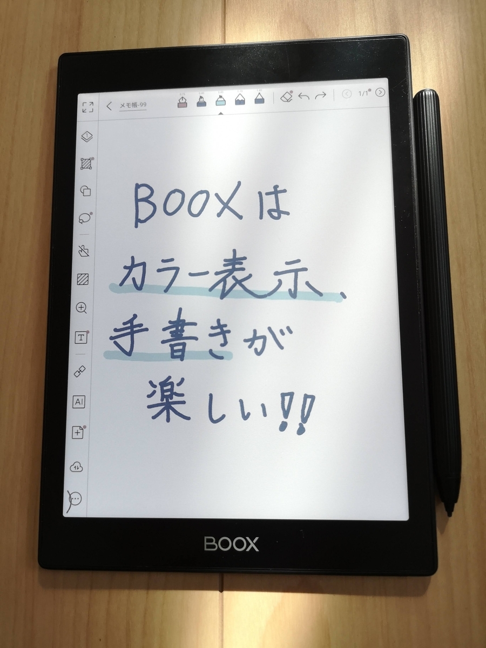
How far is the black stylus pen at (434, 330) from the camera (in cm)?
17.9
